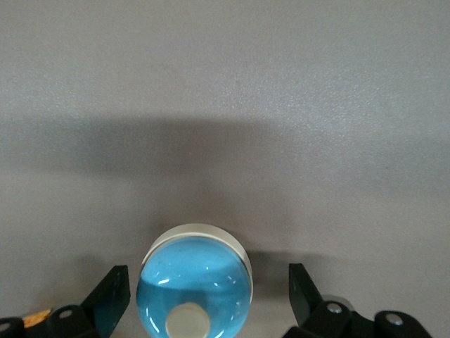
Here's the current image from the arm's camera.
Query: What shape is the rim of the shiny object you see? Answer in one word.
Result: Round
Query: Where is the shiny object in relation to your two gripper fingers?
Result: Between them
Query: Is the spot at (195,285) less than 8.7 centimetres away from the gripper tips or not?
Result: yes
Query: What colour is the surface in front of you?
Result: The surface is grey.
